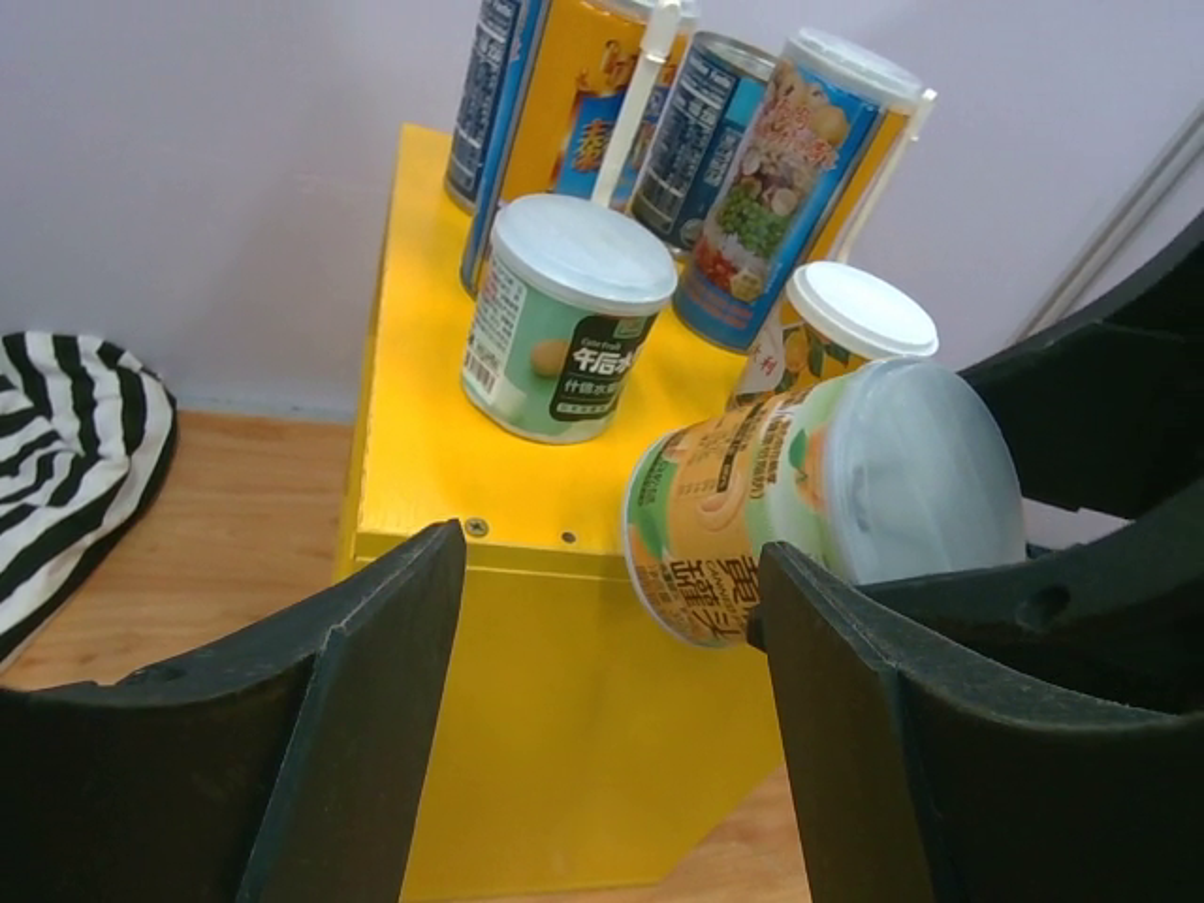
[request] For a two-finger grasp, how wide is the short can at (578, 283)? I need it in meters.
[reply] Looks like 0.060 m.
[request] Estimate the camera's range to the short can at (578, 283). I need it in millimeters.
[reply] It's roughly 238 mm from the lens.
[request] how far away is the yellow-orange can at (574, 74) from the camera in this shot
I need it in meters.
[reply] 0.269 m or so.
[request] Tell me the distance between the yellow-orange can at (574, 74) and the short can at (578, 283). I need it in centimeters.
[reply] Somewhere around 9.0 cm.
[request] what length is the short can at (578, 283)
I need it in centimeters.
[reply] 9.1 cm.
